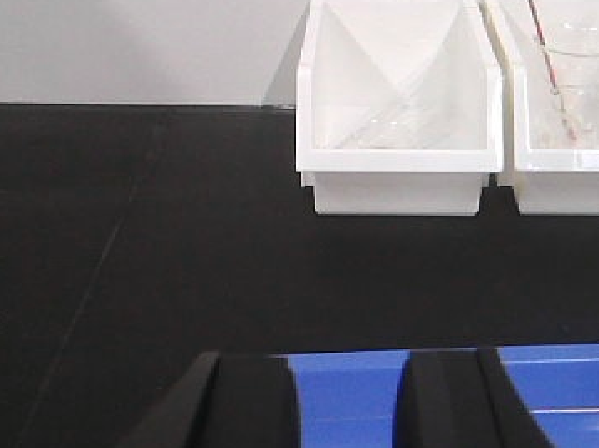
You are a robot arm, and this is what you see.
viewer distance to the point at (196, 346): 52.5cm
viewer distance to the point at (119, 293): 57.4cm
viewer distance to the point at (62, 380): 50.6cm
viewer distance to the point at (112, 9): 77.8cm
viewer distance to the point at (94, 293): 57.6cm
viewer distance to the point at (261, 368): 10.9cm
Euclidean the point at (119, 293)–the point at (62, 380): 8.4cm
